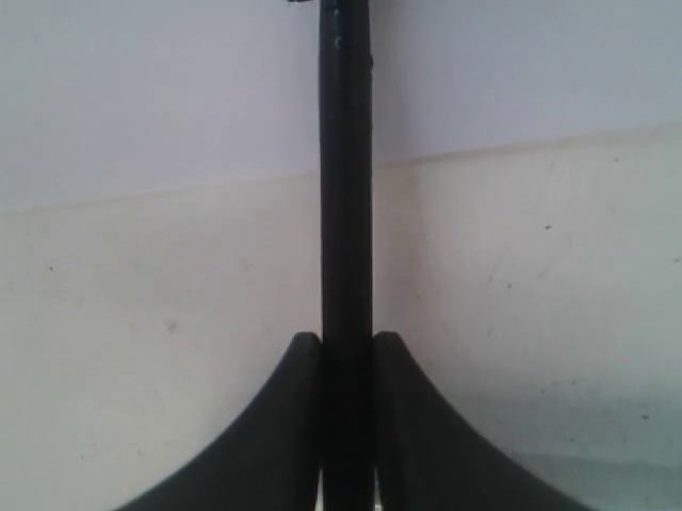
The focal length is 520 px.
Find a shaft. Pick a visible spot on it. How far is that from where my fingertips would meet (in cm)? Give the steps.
Where the fingertips would meet: pixel (346, 371), depth ~ 12.0 cm
Shaft: pixel (347, 192), depth ~ 10.3 cm
Ahead = object depth - fingertip depth = 10.3 - 12.0 = -1.7 cm
Right of the fingertips ~ 0.0 cm
Down from the fingertips ~ -4.0 cm
Distance = sqrt(ahead**2 + right**2 + down**2) = sqrt((-1.7)**2 + 0.0**2 + (-4.0)**2) = 4.3 cm
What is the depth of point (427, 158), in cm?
14.2
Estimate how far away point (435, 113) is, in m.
0.143
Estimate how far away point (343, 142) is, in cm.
10.3
